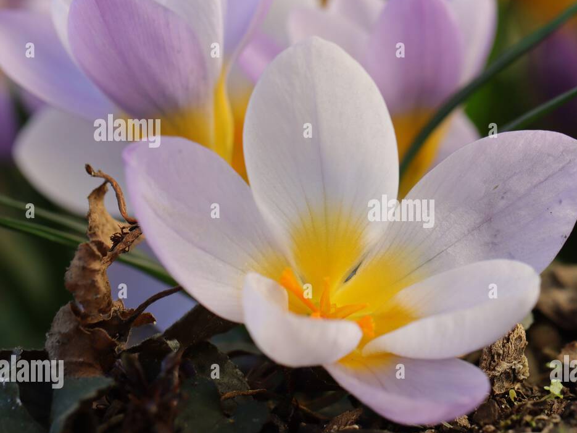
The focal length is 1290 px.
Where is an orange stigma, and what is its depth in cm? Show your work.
Position in the image: (326, 303)
Opposite edges: (278, 278), (374, 329)
Size in pixels = √((374 − 278)² + (329 − 278)²) = 109 px
Actual size ≈ 1.3 cm
Distance = focal length × actual size ÷ size in pixels = 1290 × 1.3 ÷ 109 = 15.4 cm
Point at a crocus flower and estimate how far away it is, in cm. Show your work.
Position in the image: (358, 256)
Opposite edges: (128, 175), (538, 281)
Size in pixels = √((538 − 128)² + (281 − 175)²) = 423 px
Actual size ≈ 5.1 cm
Distance = focal length × actual size ÷ size in pixels = 1290 × 5.1 ÷ 423 = 15.6 cm
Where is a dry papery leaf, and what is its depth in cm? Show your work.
Position in the image: (93, 294)
Opposite edges: (82, 375), (112, 180)
Size in pixels = √((112 − 82)² + (375 − 180)²) = 197 px
Actual size ≈ 2.4 cm
Distance = focal length × actual size ÷ size in pixels = 1290 × 2.4 ÷ 197 = 15.7 cm
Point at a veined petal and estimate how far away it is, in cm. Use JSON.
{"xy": [484, 211], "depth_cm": 15.6}
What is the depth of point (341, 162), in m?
0.157
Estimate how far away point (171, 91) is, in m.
0.164
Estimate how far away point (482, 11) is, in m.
0.198
